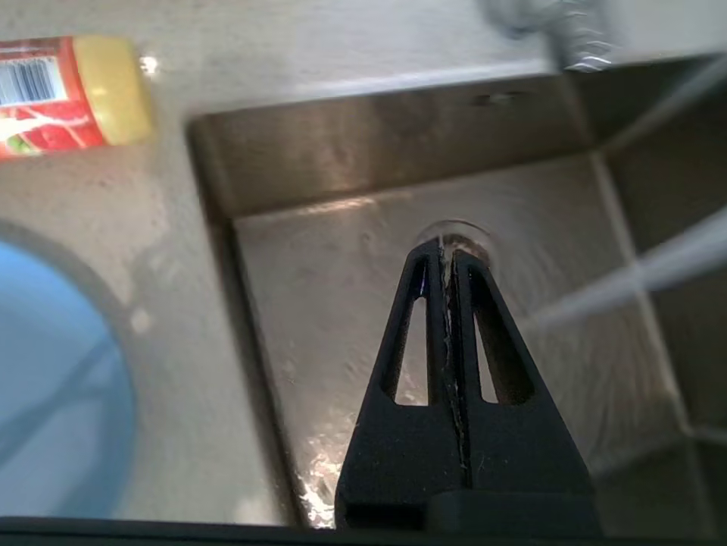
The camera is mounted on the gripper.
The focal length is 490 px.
The bottle seen at (22, 95) vs point (236, 251): is the first one farther from the camera?
Nope.
distance camera point (103, 231)
Tell me briefly.
Roughly 28.4 cm from the viewpoint.
How far off is point (294, 60) from whoever took this picture? Tell me briefly.
Somewhere near 34.0 cm.
Could you estimate how far point (10, 501) is from the camera? Tell me briefly.
Somewhere near 24.3 cm.
Depth of point (106, 434) from the viewer? Tell me briefly.
Around 25.4 cm.
How far does the camera sit from point (256, 491)? Tell me briefly.
Around 27.5 cm.
